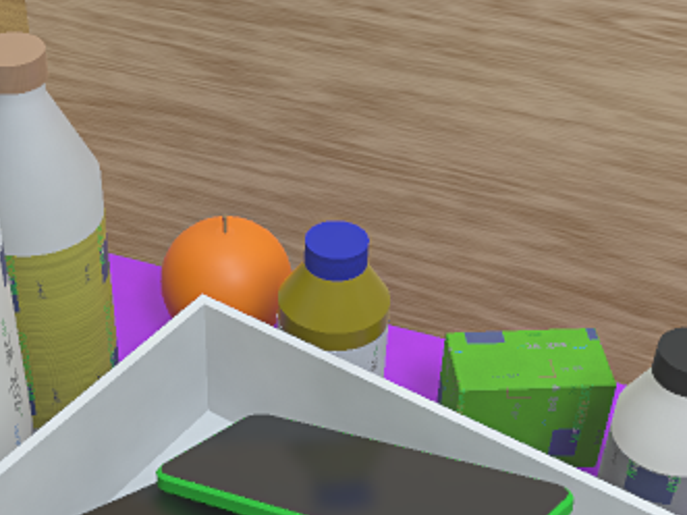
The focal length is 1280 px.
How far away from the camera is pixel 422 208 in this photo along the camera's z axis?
1.103 m

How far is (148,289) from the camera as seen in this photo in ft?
2.453

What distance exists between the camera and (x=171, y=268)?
68.1 cm

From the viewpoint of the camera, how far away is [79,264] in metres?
0.581

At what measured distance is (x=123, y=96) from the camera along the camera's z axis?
1.142 metres

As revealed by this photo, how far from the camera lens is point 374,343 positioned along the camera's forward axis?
618 millimetres

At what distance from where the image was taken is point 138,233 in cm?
123.0
